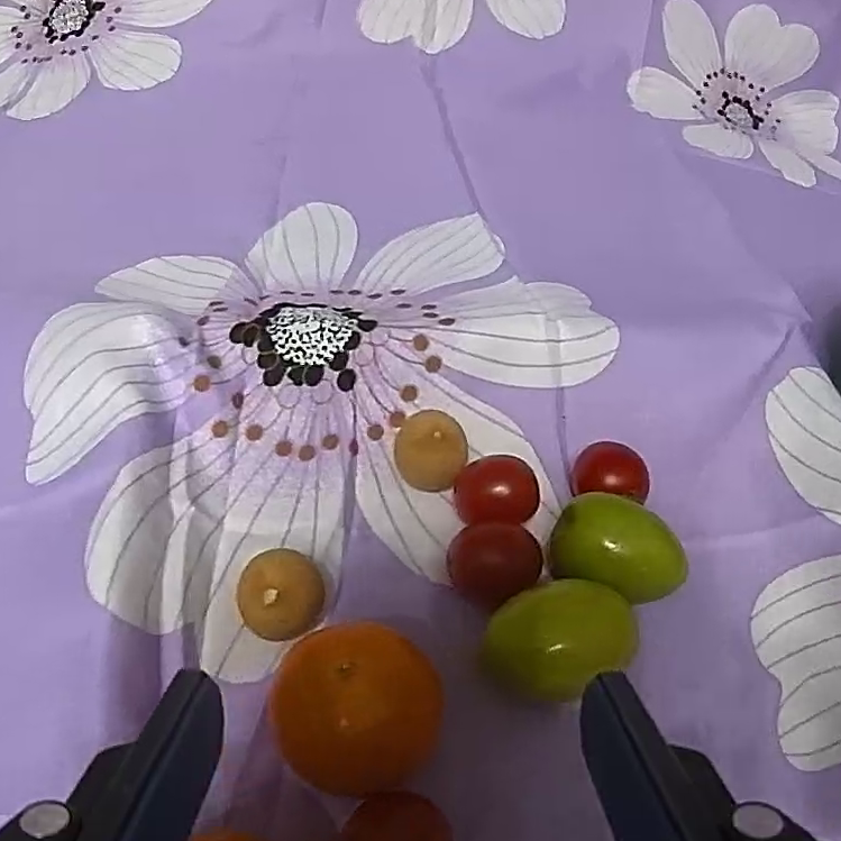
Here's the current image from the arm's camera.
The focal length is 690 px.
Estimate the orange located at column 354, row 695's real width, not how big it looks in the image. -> 4.3 centimeters
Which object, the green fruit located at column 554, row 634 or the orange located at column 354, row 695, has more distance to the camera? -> the green fruit
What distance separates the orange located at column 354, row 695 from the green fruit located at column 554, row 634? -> 6.0 centimeters
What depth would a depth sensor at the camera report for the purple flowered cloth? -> 36.7 centimeters
